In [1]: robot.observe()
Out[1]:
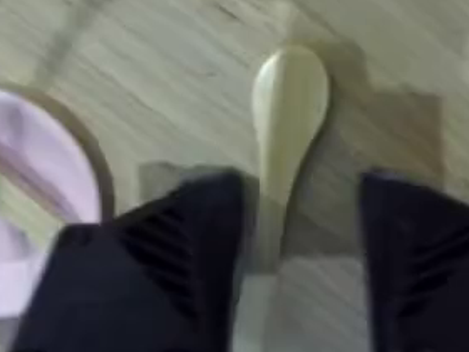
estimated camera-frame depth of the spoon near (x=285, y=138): 0.201 m
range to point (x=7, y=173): 0.203 m
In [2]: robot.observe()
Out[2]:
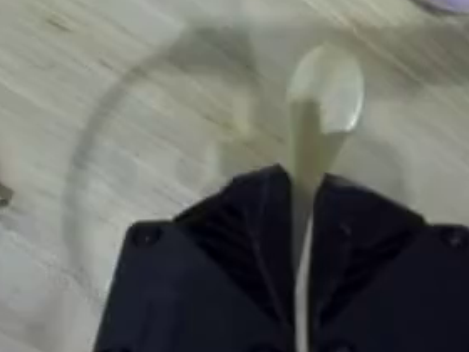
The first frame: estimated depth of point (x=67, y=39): 0.203 m
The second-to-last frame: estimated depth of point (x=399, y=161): 0.202 m
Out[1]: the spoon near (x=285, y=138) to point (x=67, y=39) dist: 0.078 m
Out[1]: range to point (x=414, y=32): 0.190 m
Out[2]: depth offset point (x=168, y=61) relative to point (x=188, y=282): 0.186 m
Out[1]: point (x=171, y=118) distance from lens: 0.206 m
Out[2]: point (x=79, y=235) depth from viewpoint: 0.328 m
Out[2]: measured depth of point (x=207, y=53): 0.319 m
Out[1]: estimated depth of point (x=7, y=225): 0.216 m
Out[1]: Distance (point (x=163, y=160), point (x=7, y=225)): 0.057 m
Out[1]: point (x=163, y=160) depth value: 0.210 m
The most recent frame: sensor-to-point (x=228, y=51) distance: 0.319 m
